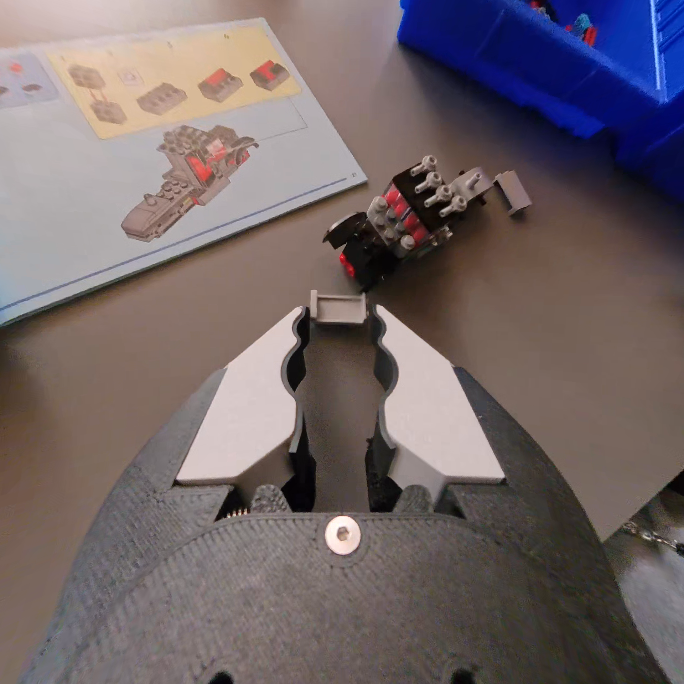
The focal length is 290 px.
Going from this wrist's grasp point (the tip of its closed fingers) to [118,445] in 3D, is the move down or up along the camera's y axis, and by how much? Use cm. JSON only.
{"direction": "down", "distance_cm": 6.0}

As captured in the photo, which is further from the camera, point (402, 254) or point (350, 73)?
point (350, 73)

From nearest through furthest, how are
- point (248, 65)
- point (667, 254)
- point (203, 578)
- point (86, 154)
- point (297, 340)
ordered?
point (203, 578) < point (297, 340) < point (86, 154) < point (248, 65) < point (667, 254)

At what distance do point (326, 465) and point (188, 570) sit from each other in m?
0.102

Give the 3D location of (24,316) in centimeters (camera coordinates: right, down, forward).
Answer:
(-13.4, -1.1, 12.0)

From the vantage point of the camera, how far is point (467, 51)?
0.670 feet

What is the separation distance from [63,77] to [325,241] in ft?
0.504

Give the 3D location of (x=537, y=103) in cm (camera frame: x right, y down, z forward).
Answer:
(15.6, -19.1, 23.0)

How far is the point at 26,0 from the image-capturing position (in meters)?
0.147

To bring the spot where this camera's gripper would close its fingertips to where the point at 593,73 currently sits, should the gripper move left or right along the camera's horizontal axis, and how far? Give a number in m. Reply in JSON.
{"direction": "right", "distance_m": 0.171}

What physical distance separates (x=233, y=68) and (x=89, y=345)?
0.179 m

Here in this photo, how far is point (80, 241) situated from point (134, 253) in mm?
22

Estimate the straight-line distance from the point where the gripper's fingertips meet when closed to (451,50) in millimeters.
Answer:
216

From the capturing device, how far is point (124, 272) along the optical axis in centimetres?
13.4

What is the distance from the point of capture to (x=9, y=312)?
0.119m

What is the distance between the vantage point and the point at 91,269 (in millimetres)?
131

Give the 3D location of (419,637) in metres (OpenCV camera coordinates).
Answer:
(0.011, 0.041, 0.040)

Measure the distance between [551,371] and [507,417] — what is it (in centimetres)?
15.5

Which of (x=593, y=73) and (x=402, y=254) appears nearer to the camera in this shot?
(x=402, y=254)

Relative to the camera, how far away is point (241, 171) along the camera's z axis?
0.161 meters

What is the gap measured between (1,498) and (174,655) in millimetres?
128

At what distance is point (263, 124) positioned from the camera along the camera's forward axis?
17.1 centimetres

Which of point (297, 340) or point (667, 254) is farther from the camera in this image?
point (667, 254)

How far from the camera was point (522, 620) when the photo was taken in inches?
1.62

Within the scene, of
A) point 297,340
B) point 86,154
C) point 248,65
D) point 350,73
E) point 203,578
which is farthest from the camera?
point 350,73

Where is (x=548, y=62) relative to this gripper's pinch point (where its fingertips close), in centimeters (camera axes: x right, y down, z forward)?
(14.1, -17.6, 4.5)

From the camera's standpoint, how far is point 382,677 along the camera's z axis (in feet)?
0.121
